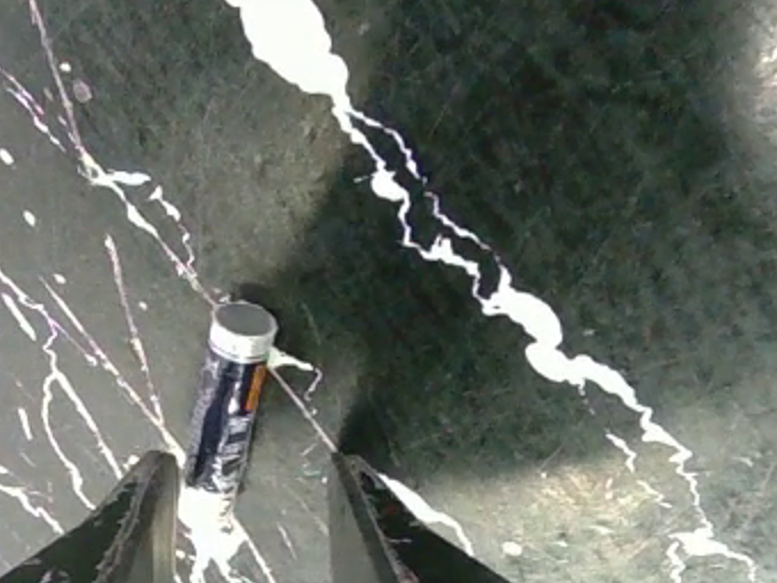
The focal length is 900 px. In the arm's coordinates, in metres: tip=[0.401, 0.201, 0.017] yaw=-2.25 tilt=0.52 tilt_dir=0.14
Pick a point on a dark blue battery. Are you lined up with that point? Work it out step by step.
Dark blue battery: at (227, 405)
Spot straight below the gripper: (274, 455)
Offset right in the image ≈ -0.005 m
Offset up in the image ≈ 0.013 m
Image right, in the arm's axes = (cos(yaw), sin(yaw)) = (cos(-2.25), sin(-2.25)) = (-0.628, -0.778)
Image up, in the arm's axes = (-sin(yaw), cos(yaw)) = (0.778, -0.628)
Move = offset right × image right + offset up × image up = -0.005 × (-0.628, -0.778) + 0.013 × (0.778, -0.628) = (0.013, -0.004) m
New position = tip + move = (0.401, 0.201) + (0.013, -0.004) = (0.414, 0.197) m
Length of the move = √(0.013² + (-0.004)²) = 0.014 m
Lined up (within 0.02 m)? 0.014 < 0.02, so yes
